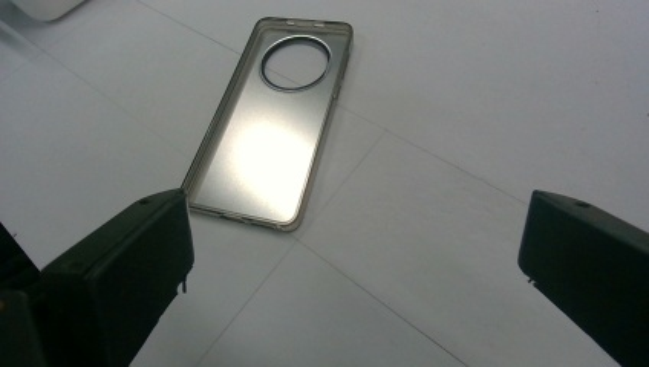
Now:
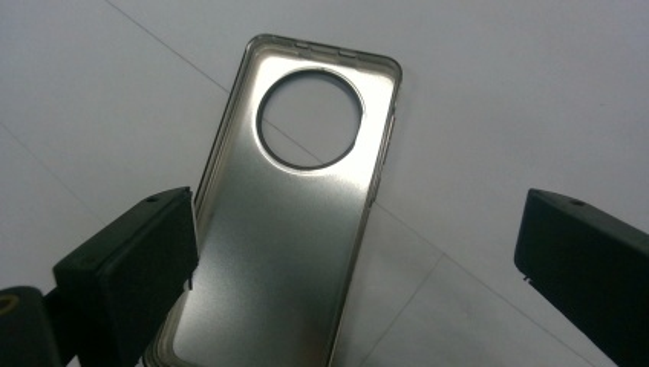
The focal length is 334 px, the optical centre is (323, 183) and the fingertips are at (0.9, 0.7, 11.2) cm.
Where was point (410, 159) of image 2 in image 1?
[361, 80]
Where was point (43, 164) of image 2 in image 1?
[115, 102]
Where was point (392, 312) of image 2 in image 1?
[351, 167]
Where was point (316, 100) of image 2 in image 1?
[300, 55]
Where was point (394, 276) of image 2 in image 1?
[352, 145]
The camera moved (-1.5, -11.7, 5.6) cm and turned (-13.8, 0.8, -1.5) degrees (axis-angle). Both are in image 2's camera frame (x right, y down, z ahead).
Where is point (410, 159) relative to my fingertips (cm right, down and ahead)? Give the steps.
In image 1: (361, 80)
Lens distortion: small
Without the rotation = (361, 80) rotated by (13.8, -0.8, 1.5) degrees = (364, -16)
Shift in y = -16 − 159 = -175 px
Pixels from centre = -16 − 183 = -199 px
Depth = (focal length × move down − pixels from centre × move ahead) ÷ shift = (334 × (-11.7) − (-199) × 5.6) ÷ (-175) = (-3907.8 − (-1114.4)) ÷ (-175) = -2793.4 ÷ (-175) = 16.0 cm
Right of the camera = (x − centre x) × depth ÷ focal length = (410 − 323) × 16.0 ÷ 334 = 4.2 cm
Down from the camera = (y − centre y) × depth ÷ focal length = (159 − 183) × 16.0 ÷ 334 = -1.1 cm
Offset = (right, down, depth) − fingertips = (4.2, -1.1, 16.0) − (0.9, 0.7, 11.2) = (3.3, -1.8, 4.8) cm
Between the fingers? no
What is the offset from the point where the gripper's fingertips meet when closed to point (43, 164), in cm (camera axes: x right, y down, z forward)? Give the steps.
In image 1: (115, 102)
Lens distortion: small
Without the rotation = (115, 102) rotated by (13.8, -0.8, 1.5) degrees = (91, 2)
Shift in y = 2 − 164 = -162 px
Pixels from centre = 2 − 183 = -181 px
Depth = (focal length × move down − pixels from centre × move ahead) ÷ shift = (334 × (-11.7) − (-181) × 5.6) ÷ (-162) = (-3907.8 − (-1013.6)) ÷ (-162) = -2894.2 ÷ (-162) = 17.9 cm
Right of the camera ≈ -15.2 cm
Down from the camera ≈ -1.0 cm
Offset = (right, down, depth) − fingertips = (-15.2, -1.0, 17.9) − (0.9, 0.7, 11.2) = (-16.1, -1.7, 6.7) cm
Between the fingers? no
